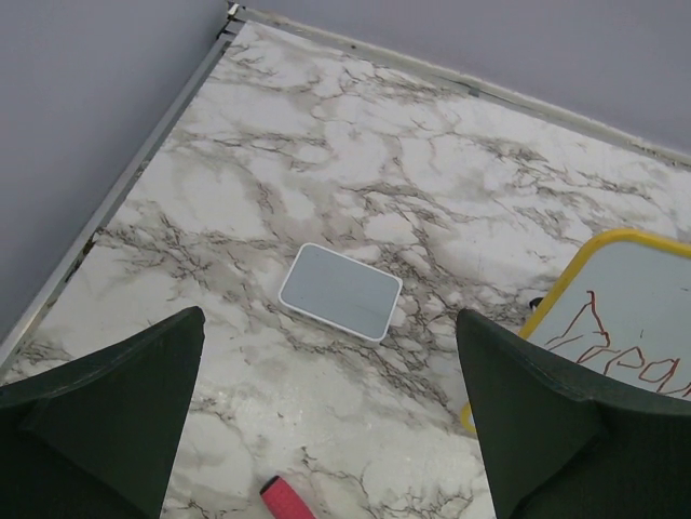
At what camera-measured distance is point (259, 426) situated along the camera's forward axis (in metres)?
0.35

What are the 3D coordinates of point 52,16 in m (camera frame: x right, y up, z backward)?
(-0.231, 0.193, -0.326)

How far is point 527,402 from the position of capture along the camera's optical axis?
0.302 ft

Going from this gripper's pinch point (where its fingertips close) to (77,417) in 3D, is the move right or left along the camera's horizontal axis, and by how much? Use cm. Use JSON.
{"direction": "left", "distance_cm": 4.5}

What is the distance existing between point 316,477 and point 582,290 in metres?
0.24

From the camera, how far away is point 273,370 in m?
0.37

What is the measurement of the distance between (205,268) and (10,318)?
0.567ft

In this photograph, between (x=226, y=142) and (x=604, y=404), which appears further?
(x=226, y=142)

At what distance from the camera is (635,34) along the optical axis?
1.626 feet

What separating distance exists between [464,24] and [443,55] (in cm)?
5.3

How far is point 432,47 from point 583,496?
61.8 cm

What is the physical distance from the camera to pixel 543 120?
57.9 centimetres

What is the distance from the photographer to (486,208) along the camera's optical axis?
490 millimetres

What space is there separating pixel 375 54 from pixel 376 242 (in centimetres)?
30.3

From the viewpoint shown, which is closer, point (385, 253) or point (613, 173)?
point (385, 253)

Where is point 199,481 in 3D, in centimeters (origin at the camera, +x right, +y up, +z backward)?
(-11.7, -16.8, -32.6)

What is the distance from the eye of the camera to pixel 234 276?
1.327 ft

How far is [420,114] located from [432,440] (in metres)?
0.39

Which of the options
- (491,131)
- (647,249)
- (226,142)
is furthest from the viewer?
(491,131)

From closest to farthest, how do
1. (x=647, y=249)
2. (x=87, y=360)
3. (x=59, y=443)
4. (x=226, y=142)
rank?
1. (x=59, y=443)
2. (x=87, y=360)
3. (x=647, y=249)
4. (x=226, y=142)

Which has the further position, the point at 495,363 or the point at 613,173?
the point at 613,173

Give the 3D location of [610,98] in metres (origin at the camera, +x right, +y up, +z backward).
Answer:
(0.358, 0.227, -0.573)

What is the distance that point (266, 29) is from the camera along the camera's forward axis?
0.57 meters

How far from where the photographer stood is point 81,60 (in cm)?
36.7

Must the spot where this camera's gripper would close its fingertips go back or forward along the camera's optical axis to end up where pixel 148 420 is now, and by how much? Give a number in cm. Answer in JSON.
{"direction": "back", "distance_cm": 4.2}

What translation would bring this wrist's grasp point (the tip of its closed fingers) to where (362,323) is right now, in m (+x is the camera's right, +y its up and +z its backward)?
(0.019, -0.034, -0.232)

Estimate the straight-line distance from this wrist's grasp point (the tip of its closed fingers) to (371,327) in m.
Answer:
0.24
